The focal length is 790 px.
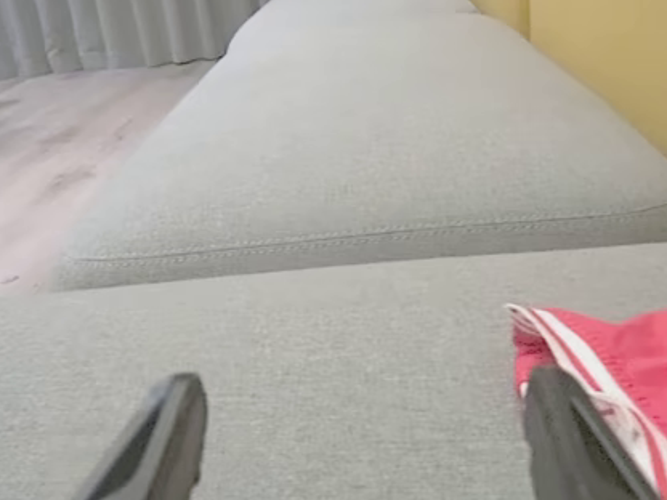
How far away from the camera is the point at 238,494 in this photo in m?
0.26

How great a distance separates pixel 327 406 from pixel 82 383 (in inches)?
4.47

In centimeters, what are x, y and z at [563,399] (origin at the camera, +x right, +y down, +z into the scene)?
(2.9, 1.9, 9.7)

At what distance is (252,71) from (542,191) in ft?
2.04

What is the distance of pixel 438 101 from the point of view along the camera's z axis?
2.739ft

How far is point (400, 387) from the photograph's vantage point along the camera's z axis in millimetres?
314

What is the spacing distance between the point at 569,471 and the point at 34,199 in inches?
79.96

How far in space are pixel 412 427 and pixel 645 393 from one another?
8.3 centimetres

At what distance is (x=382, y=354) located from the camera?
339 mm

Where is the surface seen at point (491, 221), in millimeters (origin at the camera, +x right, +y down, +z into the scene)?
(121, -21, 610)

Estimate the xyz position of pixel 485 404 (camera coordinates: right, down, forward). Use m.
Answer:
(0.058, 0.059, 0.296)

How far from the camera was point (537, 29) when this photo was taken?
1.49 metres

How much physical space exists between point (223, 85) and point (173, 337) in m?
0.74

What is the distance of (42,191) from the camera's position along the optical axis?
203.7cm

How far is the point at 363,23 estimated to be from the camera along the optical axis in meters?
1.47

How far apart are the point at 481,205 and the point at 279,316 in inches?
10.83

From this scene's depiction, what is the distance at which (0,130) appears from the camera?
2780 mm

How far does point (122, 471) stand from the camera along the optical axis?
92mm
